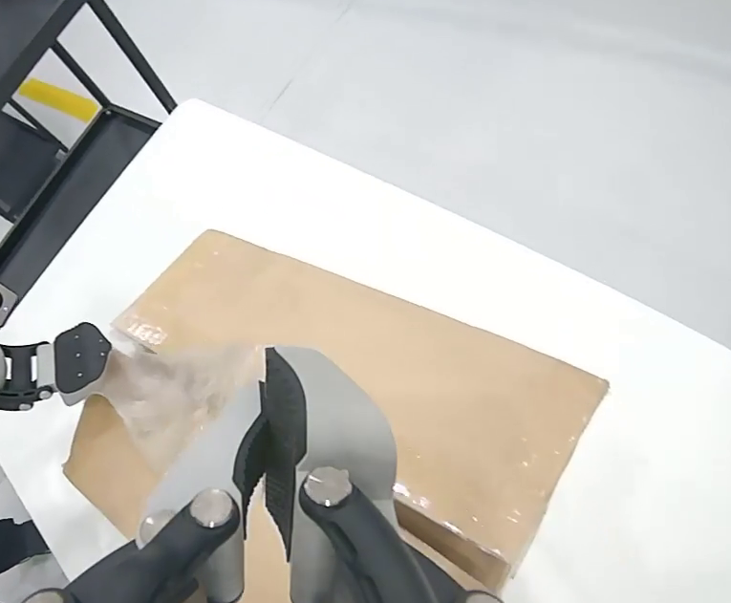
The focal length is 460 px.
* **distance camera to pixel column 554, row 462:** 24.1 centimetres.
* **point-to-point distance pixel column 554, row 462–pixel column 112, row 107:** 116.8 centimetres.
* **pixel column 112, row 107 z distance from camera:** 102.7 centimetres.
* **depth reading for pixel column 598, row 473:** 38.8 centimetres.
* **direct distance pixel column 464, row 210–pixel column 598, row 473:** 80.5 centimetres.
* **sensor-to-pixel column 653, row 201 distance:** 104.6 centimetres.
* **pixel column 439, row 337 range from camera:** 29.2 centimetres.
* **distance from camera to pixel column 464, row 210:** 111.9 centimetres.
